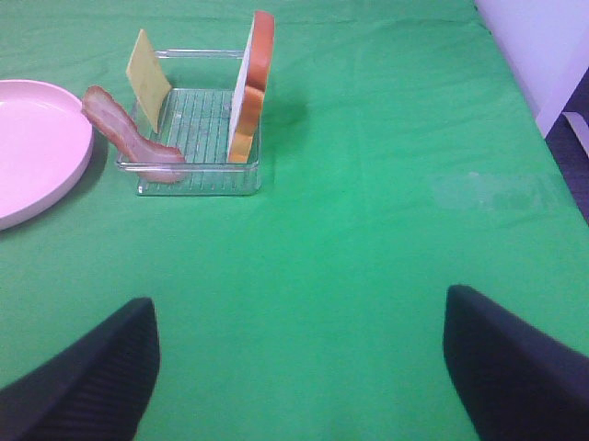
Along the approach axis only, how far from the fingertips to the bacon at column 101, row 109 (inches)? Roughly is fine.
=> 13 in.
Calculate the gripper-frame translation, excluding approach, that aligns the gripper with the bacon at column 101, row 109. (Unit: inches) Roughly is fine.
=> 7 in left, 0 in up.
